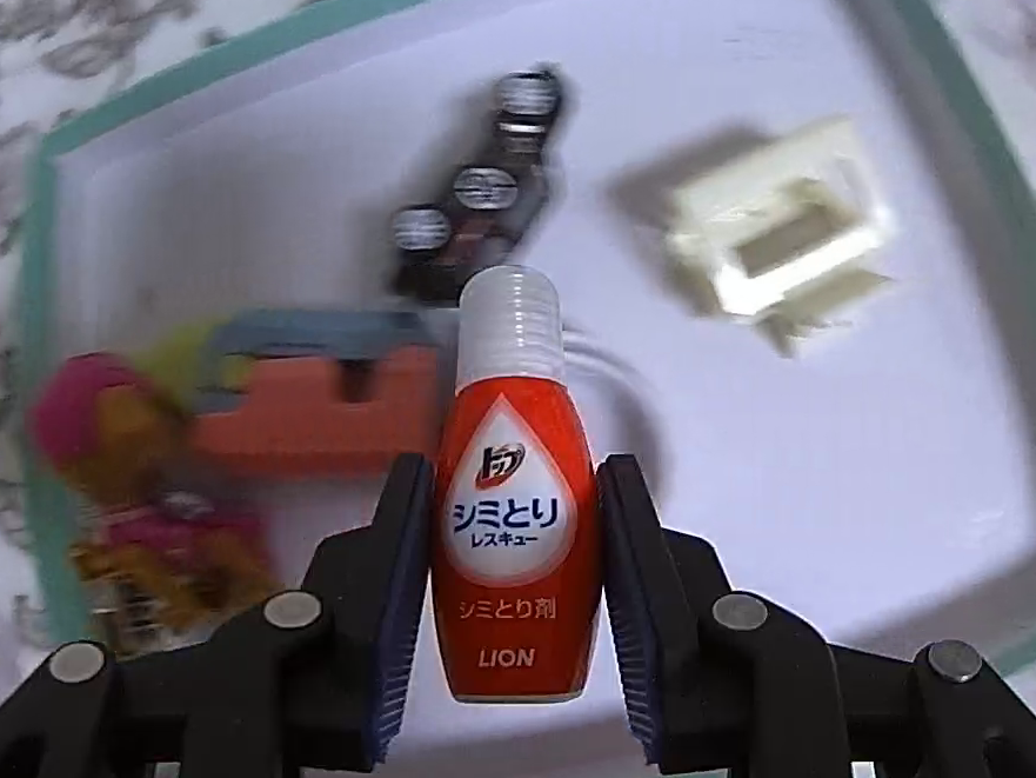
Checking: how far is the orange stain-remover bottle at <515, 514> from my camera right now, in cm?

10.5 cm

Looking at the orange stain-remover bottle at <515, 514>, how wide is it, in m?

0.024 m

